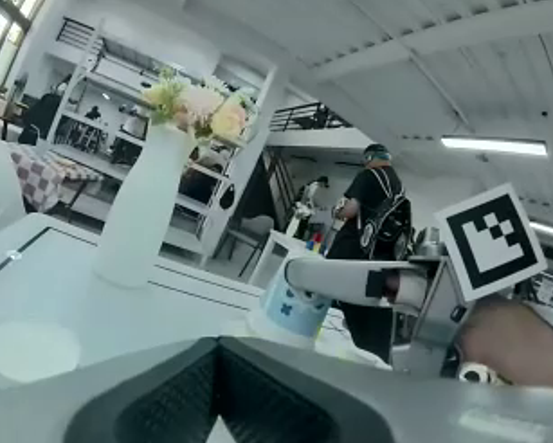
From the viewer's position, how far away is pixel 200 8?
264.9 centimetres

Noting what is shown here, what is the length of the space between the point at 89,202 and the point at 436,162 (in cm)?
534.0

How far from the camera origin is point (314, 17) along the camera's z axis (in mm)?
2424

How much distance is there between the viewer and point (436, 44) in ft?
6.409

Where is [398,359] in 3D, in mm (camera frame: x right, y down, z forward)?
(100, 108, 204)

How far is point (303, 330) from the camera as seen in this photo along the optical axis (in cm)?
24.1

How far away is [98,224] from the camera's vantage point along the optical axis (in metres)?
2.485

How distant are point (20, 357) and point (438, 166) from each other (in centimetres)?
560.1

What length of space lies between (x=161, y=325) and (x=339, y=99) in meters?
4.147

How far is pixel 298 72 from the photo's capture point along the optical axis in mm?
3402

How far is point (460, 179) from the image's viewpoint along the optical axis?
4.445 metres

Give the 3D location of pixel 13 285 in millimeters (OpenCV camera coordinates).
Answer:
(-281, 77, 208)

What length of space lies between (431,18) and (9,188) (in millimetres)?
3160

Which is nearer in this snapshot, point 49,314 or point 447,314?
point 447,314

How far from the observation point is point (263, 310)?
24.8cm

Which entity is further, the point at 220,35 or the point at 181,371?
the point at 220,35

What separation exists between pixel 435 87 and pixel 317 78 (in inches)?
56.82

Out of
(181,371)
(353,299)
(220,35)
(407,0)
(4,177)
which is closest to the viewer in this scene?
(181,371)

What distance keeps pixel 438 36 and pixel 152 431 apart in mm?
2819

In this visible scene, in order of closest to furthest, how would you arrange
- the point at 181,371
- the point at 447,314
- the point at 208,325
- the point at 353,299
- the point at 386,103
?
the point at 181,371, the point at 447,314, the point at 353,299, the point at 208,325, the point at 386,103

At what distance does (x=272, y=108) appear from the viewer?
335.9 centimetres

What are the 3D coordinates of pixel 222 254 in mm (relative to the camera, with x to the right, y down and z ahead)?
(-727, 464, 3674)

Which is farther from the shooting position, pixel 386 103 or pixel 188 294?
pixel 386 103
